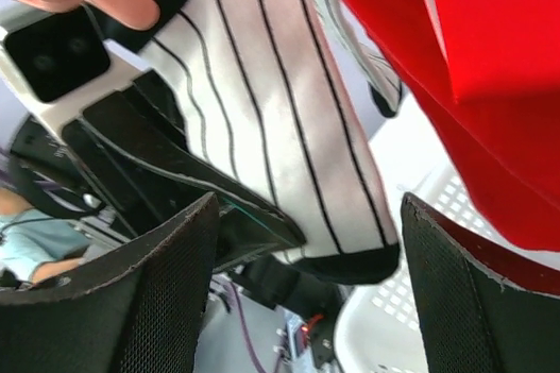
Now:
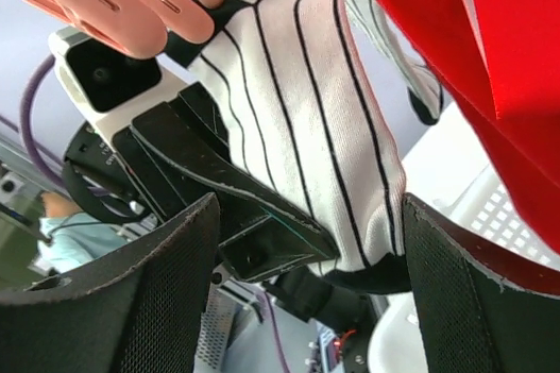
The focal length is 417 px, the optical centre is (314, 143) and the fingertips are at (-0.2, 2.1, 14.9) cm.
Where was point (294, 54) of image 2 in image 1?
[261, 41]
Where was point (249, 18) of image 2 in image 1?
[208, 1]
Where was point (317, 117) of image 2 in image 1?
[286, 106]
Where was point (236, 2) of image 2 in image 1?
out of view
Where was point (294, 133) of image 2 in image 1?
[264, 122]
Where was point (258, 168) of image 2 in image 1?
[220, 157]
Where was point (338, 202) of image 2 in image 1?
[307, 190]
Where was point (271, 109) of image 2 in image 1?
[238, 98]
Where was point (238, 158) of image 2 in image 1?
[197, 148]
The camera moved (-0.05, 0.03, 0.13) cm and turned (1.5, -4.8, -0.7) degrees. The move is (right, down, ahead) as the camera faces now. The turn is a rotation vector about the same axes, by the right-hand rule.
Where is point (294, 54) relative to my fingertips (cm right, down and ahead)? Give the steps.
Match in image 1: (261, 41)
Lens distortion: small
With the camera's turn undone = (261, 41) rotated by (-1.5, 4.8, 0.7) degrees = (298, 53)
Disparity in x = 298 - 294 = 4 px, too small to triangulate
Depth by eye ≈ 15.8 cm
Right of the camera = (x - centre x) · depth / focal length = (294 - 314) · 15.8 / 417 = -0.8 cm
Down from the camera = (y - centre y) · depth / focal length = (54 - 143) · 15.8 / 417 = -3.4 cm
From the fingertips = (right, down, depth) - fingertips = (-0.8, -3.4, 15.8) - (-0.2, 2.1, 14.9) = (-0.6, -5.5, 0.9) cm
Would the fingertips close on that exact spot? no
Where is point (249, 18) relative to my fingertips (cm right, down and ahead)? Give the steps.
Match in image 1: (208, 1)
Lens distortion: small
With the camera's turn undone = (208, 1) rotated by (-1.5, 4.8, 0.7) degrees = (247, 14)
Disparity in y = 14 - 18 = -4 px, too small to triangulate
Depth by eye ≈ 16.4 cm
Right of the camera = (x - centre x) · depth / focal length = (249 - 314) · 16.4 / 417 = -2.6 cm
Down from the camera = (y - centre y) · depth / focal length = (18 - 143) · 16.4 / 417 = -4.9 cm
From the fingertips = (right, down, depth) - fingertips = (-2.6, -4.9, 16.4) - (-0.2, 2.1, 14.9) = (-2.4, -7.0, 1.5) cm
Would the fingertips close on that exact spot? no
